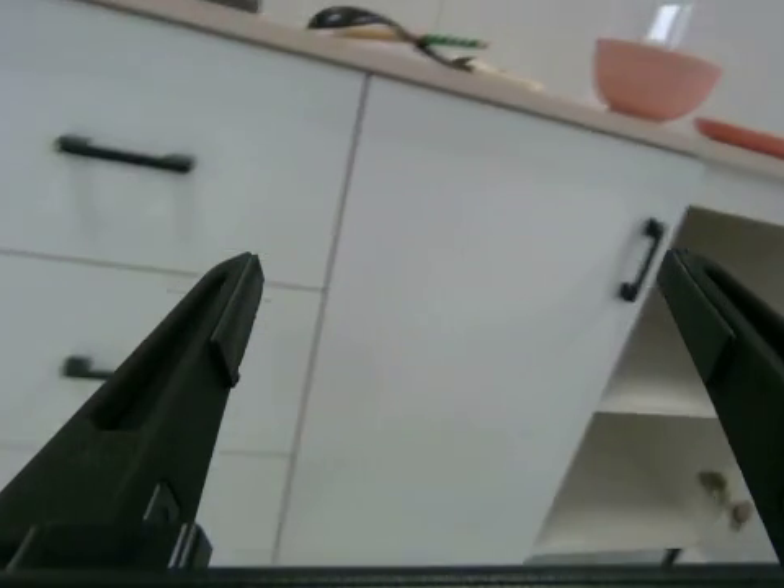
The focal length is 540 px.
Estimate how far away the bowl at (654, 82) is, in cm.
60.6
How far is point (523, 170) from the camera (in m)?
0.555
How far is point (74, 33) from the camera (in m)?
0.428
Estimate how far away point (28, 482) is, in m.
0.071
